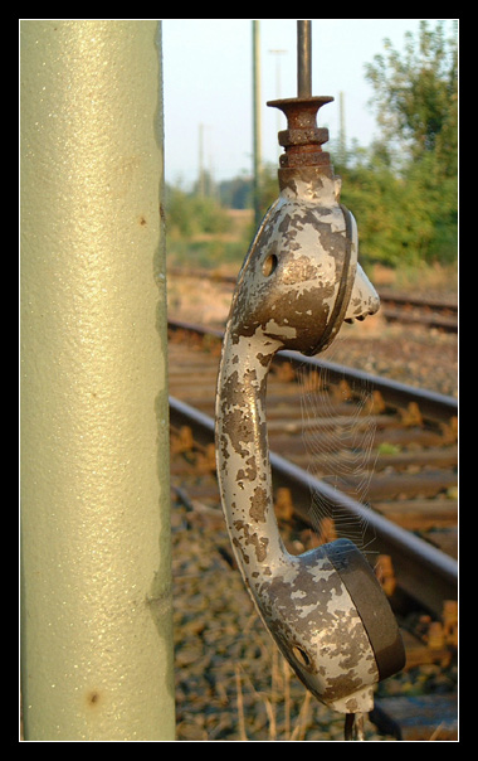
width of the rusty metal fitting @ (302, 132)?
1. 0.6 cm
2. 1.0 cm
3. 2.8 cm
4. 1.7 cm
Answer:
3
width of the utility pole @ (96, 387)?
1. 5.9 cm
2. 9.3 cm
3. 14.8 cm
Answer:
1
Determine the distance from the utility pole @ (96, 387) to the vintage telephone handset @ (257, 329).
1. 2.6 cm
2. 3.6 cm
3. 5.1 cm
4. 7.1 cm
Answer:
4
The vintage telephone handset @ (257, 329) — how long is it?
1. 14.8 cm
2. 60.3 cm
3. 29.9 cm
Answer:
3
What distance separates the utility pole @ (96, 387) from the camera?
1. 59.7 cm
2. 31.4 cm
3. 16.5 cm
Answer:
1
